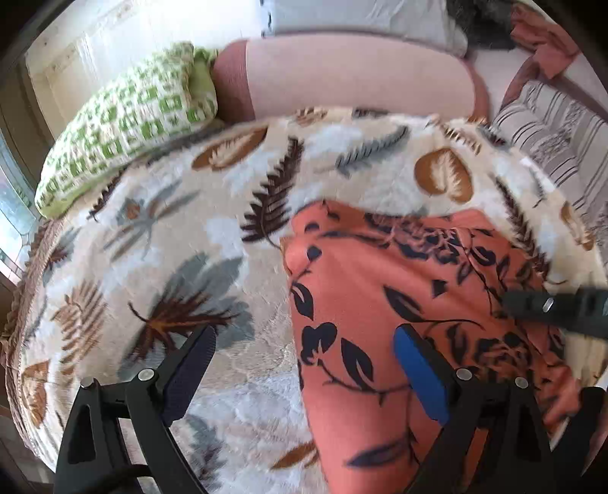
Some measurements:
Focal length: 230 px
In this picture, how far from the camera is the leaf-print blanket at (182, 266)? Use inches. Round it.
Maybe 9 in.
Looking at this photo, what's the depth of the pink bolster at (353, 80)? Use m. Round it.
It's roughly 0.42 m from the lens.
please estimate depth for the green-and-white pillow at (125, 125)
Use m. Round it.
It's roughly 0.30 m from the lens.
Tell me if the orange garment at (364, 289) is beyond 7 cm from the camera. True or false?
True
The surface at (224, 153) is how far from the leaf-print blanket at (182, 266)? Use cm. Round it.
roughly 23 cm
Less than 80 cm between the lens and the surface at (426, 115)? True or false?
True
